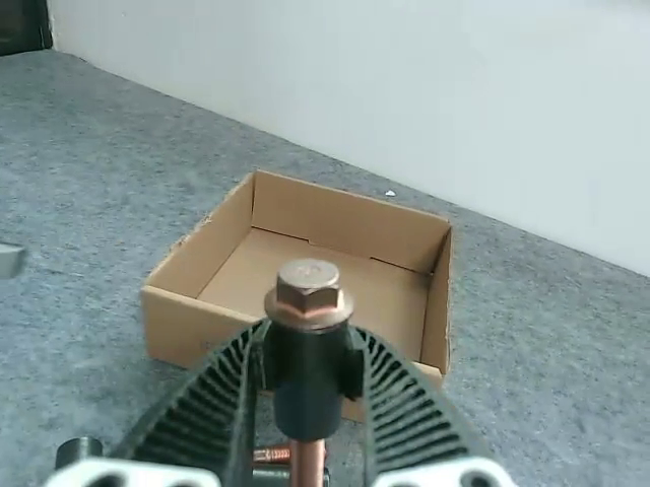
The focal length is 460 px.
The z-distance from the camera to the cardboard box at (188, 325) is 23.2 cm.
In the comparison between the copper bolt at (307, 294) and pixel (436, 39), the closer to the camera is the copper bolt at (307, 294).
In this photo, of the pale wall at (406, 91) and pixel (108, 328), the one closer to the camera is pixel (108, 328).
The black sleeve at (306, 390) is at a depth of 11.4 cm.
From where the picture was taken, pixel (485, 63) is about 39.9 cm away.
The 3D distance between the copper bolt at (307, 294) and the cardboard box at (188, 325) comes to 14.8 cm.
The estimated depth of pixel (486, 37) from the camera is 39.0 cm.
